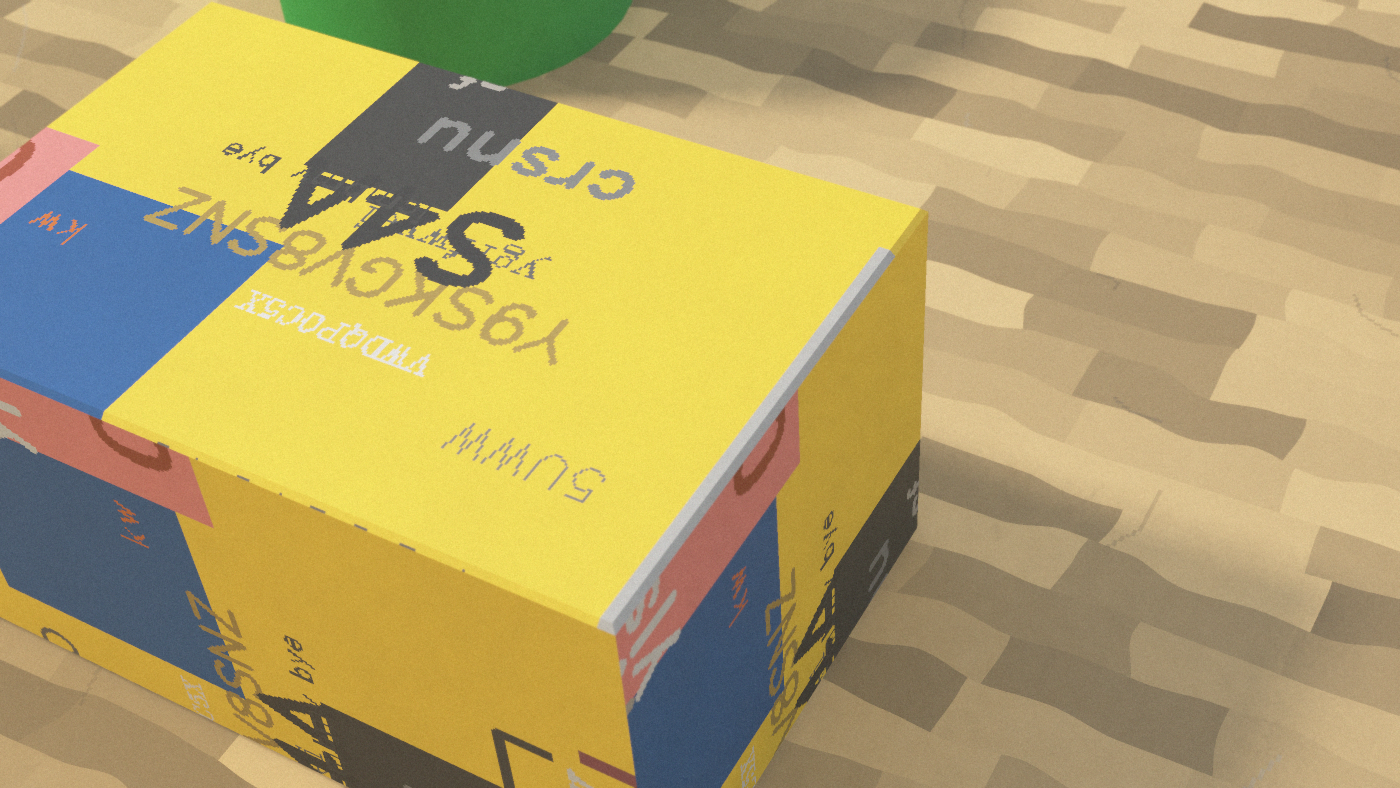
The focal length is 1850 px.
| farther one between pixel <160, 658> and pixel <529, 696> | Pixel <160, 658> |
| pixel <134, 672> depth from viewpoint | 11 inches |
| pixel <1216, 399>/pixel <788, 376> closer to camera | Pixel <788, 376> |
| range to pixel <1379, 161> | 14 inches |
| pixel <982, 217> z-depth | 14 inches |
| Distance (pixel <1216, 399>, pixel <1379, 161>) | 3 inches |
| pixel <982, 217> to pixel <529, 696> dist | 6 inches |
